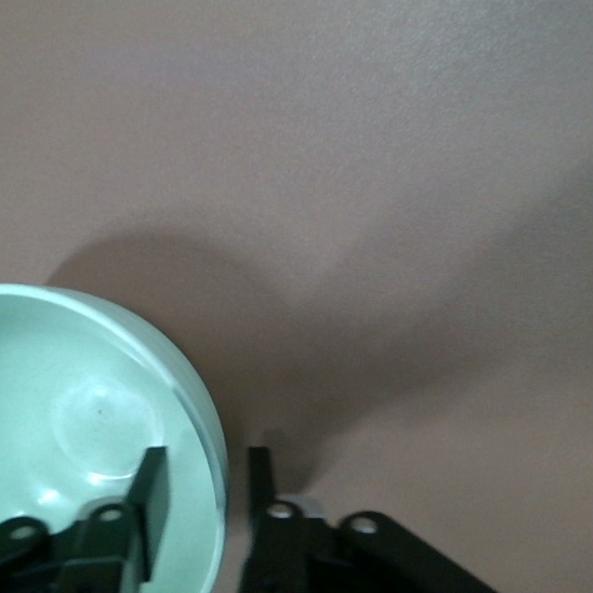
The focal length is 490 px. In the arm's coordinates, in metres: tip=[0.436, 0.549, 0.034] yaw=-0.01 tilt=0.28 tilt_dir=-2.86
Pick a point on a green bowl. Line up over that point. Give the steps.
Green bowl: at (15, 399)
Where the gripper would land: (234, 426)
Gap right in the image: about -0.082 m
Gap up in the image: about 0.013 m
Image right, in the arm's axes = (cos(yaw), sin(yaw)) = (cos(-0.01), sin(-0.01)) = (1.000, -0.010)
Image up, in the arm's axes = (-sin(yaw), cos(yaw)) = (0.010, 1.000)
Move = gap right * image right + gap up * image up = -0.082 * (1.000, -0.010) + 0.013 * (0.010, 1.000) = (-0.082, 0.014) m
New position = tip + move = (0.436, 0.549) + (-0.082, 0.014) = (0.354, 0.563) m
Length of the move = sqrt((-0.082)^2 + 0.014^2) = 0.083 m
Already lined up (within 0.02 m)? 0.083 >= 0.02, so no
